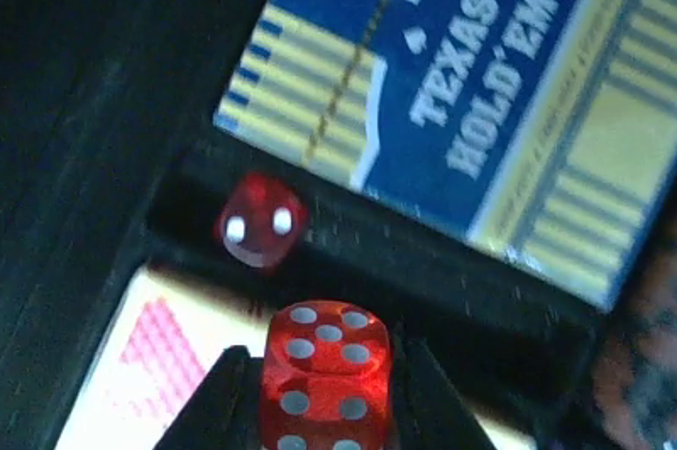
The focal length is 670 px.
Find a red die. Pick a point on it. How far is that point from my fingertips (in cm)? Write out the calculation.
Where the fingertips would meet: at (319, 376), depth ≈ 9.5 cm
Red die: at (324, 405), depth ≈ 8.1 cm
Ahead = object depth − fingertip depth = 8.1 − 9.5 = -1.4 cm
Right of the fingertips ≈ 0.0 cm
Down from the fingertips ≈ -0.2 cm
Distance = √(ahead² + right² + down²) = √((-1.4)² + 0.0² + (-0.2)²) = 1.4 cm
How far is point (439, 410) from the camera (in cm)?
7.5
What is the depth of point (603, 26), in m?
0.134
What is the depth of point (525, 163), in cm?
13.5
